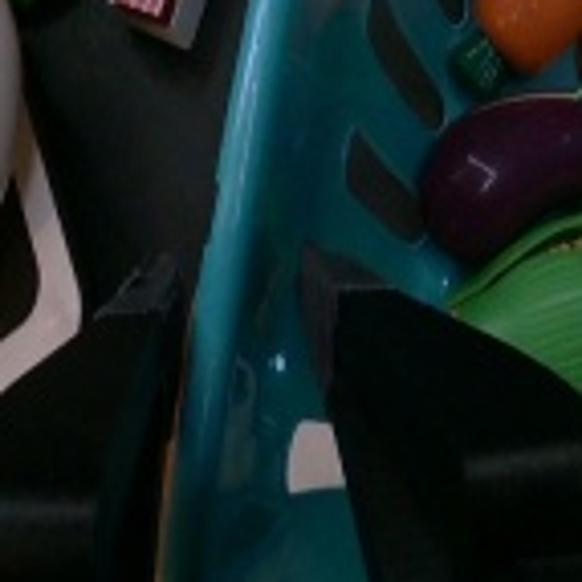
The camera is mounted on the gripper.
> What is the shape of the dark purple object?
It is rounded and elongated, with a smoothly curved end.
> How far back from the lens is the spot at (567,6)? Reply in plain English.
About 22.3 cm.
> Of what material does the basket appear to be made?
It appears to be made of glossy plastic.
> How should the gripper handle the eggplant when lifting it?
It should close gently around the middle of the body, as the smooth surface may slip.
